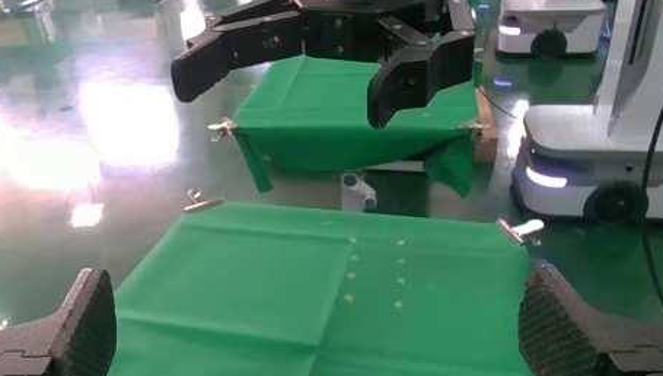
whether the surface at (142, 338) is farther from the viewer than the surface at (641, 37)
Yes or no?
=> No
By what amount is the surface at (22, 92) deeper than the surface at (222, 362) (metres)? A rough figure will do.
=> 2.59
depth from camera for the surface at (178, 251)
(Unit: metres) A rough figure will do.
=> 0.94
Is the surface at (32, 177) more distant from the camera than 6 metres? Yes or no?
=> No
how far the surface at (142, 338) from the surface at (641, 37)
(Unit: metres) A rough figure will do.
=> 1.65
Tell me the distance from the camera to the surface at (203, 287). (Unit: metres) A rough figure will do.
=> 0.87
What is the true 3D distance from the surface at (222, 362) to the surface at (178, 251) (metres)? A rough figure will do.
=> 0.25
